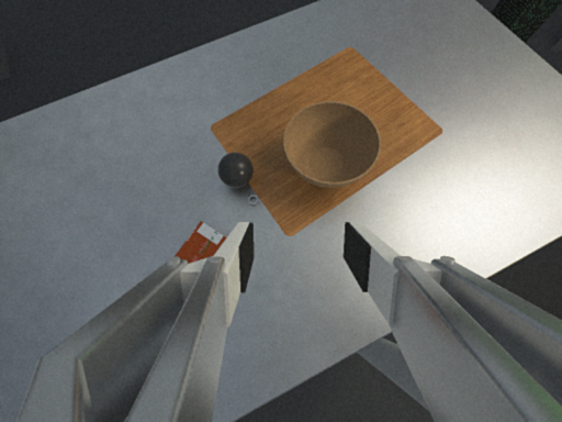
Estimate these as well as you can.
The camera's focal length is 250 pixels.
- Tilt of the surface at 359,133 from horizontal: 62 deg
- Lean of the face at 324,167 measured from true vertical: 90 deg
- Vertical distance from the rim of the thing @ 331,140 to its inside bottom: 65 mm
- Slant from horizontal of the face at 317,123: 59 deg
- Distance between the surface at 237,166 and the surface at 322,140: 157 mm
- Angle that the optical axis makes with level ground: 71 deg
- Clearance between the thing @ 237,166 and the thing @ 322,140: 58 mm
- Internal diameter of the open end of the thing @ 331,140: 136 mm
